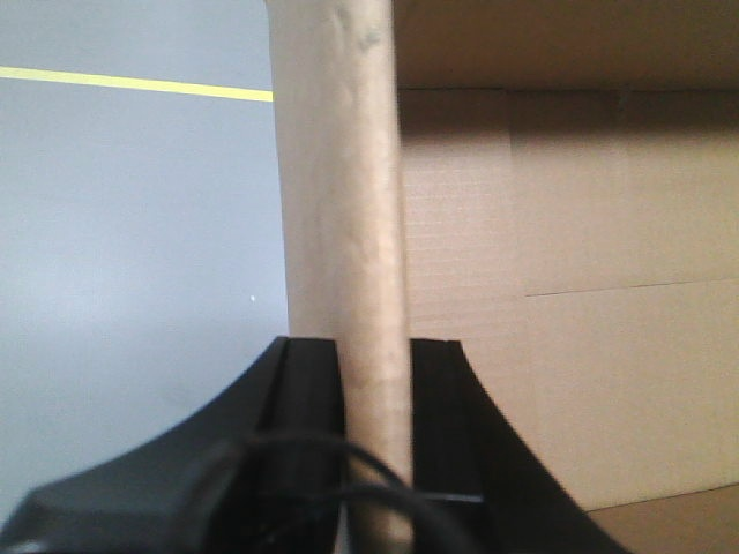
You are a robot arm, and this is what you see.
How far off is the spot at pixel (714, 134) from whoever took this picture? Reply in plain English. Somewhere near 0.376 m.
quick check: the box at pixel (577, 230) or the spot at pixel (388, 261) closer to cam? Reply in plain English. The spot at pixel (388, 261) sits closer.
Compare the spot at pixel (497, 83) with the spot at pixel (484, 525): which one is closer to the camera? Reply in plain English. The spot at pixel (484, 525), I think.
From where this photo was taken, how far away is the spot at pixel (611, 478)? Reply in plain English. Looks like 0.329 m.
Find the distance between the spot at pixel (225, 458) and the camera. Reply in plain English. I'd estimate 0.068 m.
Report the depth value at the spot at pixel (702, 189). Reply in plain English. I'd estimate 0.373 m.
how far apart the spot at pixel (484, 525) and the box at pixel (577, 230)
Reply in plain English. My estimate is 0.305 m.
